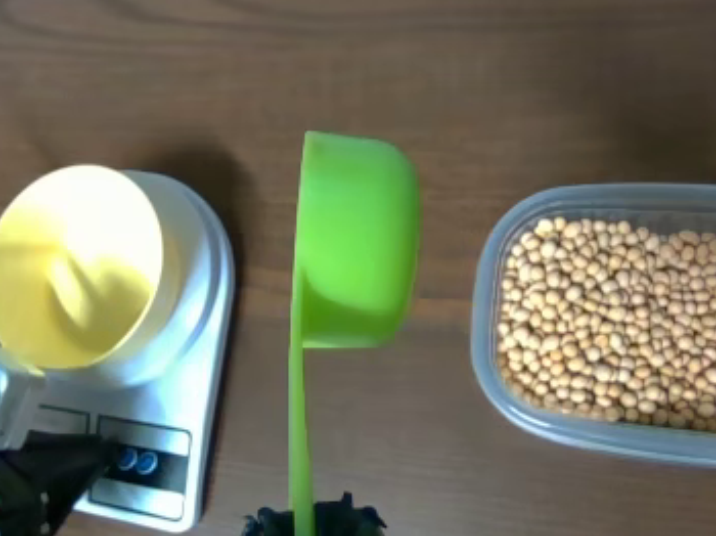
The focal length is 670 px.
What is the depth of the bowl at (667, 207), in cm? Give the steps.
Physical size ≈ 12.1 cm
Edge pixels: (675, 462), (692, 184)
Size in pixels = sqrt((692 - 675)^2 + (462 - 184)^2) = 279 px
Distance = focal length * physical size / size in pixels = 670 * 12.1 / 279 = 29.1 cm
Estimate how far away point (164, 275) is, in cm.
36.1
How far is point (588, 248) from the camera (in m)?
0.312
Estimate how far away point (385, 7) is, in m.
0.437
